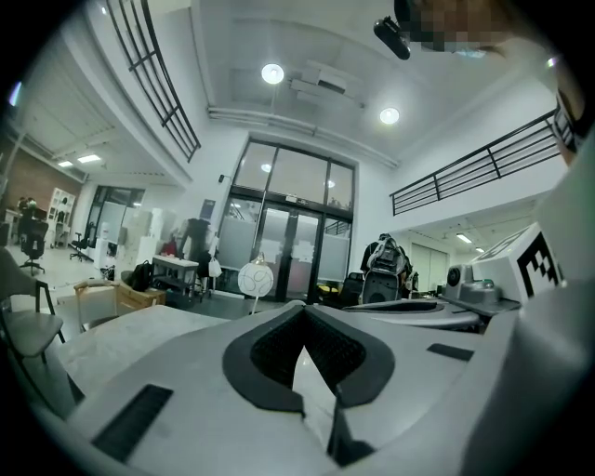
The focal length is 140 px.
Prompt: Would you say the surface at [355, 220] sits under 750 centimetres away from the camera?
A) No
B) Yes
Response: B

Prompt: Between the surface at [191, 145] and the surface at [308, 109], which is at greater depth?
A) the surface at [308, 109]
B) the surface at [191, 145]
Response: A

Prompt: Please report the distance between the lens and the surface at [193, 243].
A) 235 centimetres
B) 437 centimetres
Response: A

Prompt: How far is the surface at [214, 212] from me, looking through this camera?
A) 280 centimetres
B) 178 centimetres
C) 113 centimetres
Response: A

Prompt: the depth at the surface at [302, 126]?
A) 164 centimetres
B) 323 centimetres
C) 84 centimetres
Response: B

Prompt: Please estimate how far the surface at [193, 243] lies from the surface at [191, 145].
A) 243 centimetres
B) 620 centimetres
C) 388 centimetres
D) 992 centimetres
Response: A

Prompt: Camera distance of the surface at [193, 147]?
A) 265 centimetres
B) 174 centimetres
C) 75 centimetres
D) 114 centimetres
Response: A

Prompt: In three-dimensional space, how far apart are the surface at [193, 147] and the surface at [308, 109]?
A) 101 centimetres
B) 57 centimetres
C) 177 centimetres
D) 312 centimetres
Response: D

